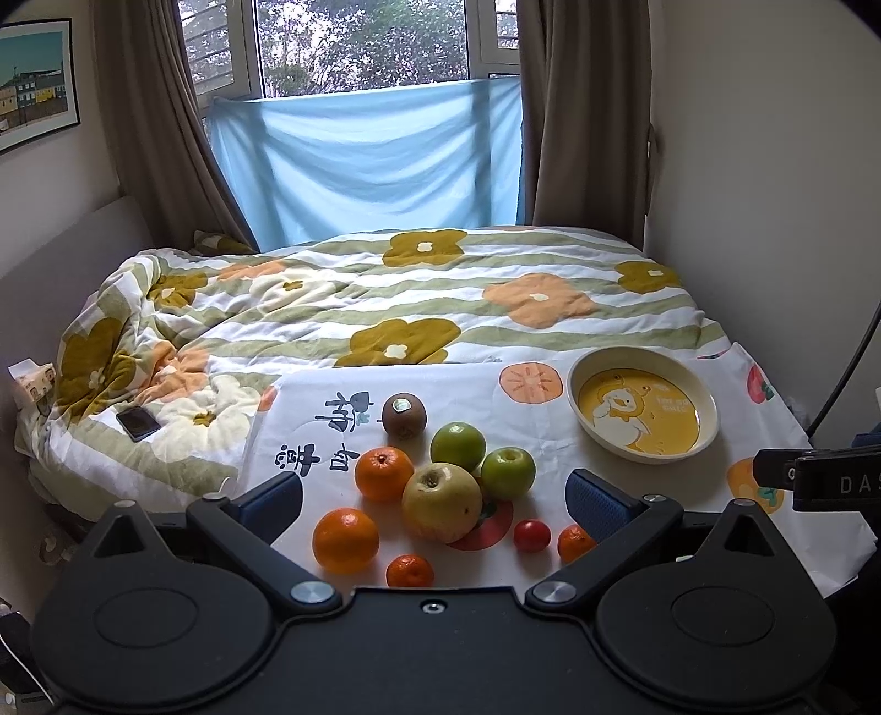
**Pushed sideways the short way to the frame's border, which border does the phone hit, right or left?**
Left

**In the camera image, which way does the gripper travel when it goes straight from the kiwi over to the phone: left or right?**
Left

**Looking from the bottom of the picture upward, is the tomato at <530, 532> seen earlier than the kiwi?**
Yes

**Using a depth slice that isolates whichever of the tomato at <530, 532> and the phone is nearer, would the slice exclude the phone?**
Yes

**To drag a selection box from the center of the tomato at <530, 532> to the center of the phone in top-origin pixel coordinates, would the y displacement be negative or positive?**
Negative

